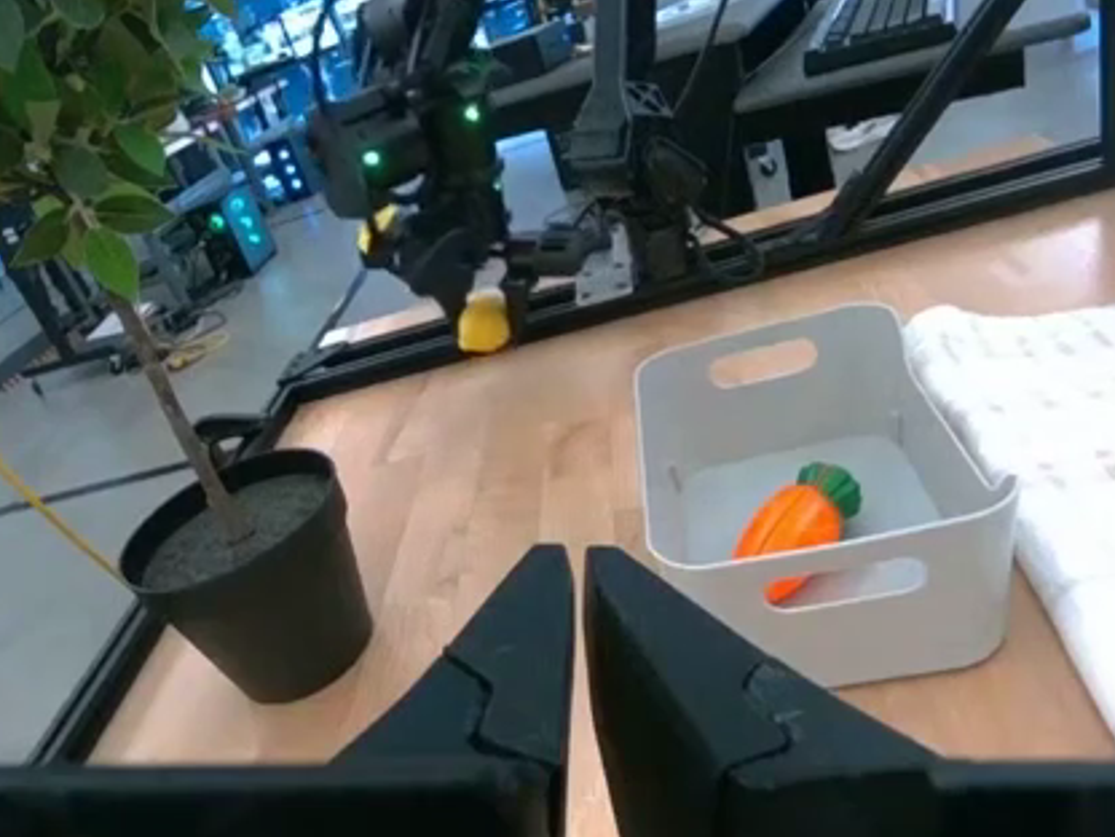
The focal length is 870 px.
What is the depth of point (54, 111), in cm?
31.4
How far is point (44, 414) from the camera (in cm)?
400.2
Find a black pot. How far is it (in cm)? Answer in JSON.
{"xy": [272, 618], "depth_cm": 42.4}
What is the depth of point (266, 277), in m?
4.609
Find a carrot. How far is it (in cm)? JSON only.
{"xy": [808, 511], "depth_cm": 40.5}
